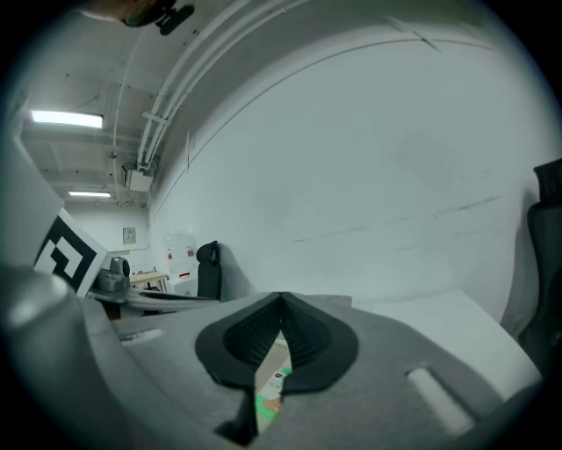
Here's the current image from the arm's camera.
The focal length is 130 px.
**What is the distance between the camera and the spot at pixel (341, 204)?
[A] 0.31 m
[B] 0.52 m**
[B]

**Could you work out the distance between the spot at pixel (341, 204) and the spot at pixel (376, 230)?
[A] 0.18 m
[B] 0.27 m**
[A]

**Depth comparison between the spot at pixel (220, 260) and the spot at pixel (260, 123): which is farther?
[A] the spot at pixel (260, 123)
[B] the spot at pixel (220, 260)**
[B]

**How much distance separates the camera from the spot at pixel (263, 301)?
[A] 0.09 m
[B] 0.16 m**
[A]

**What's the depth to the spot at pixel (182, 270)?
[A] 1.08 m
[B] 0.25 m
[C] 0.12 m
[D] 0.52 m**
[A]

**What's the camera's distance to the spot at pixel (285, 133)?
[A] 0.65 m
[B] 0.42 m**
[A]

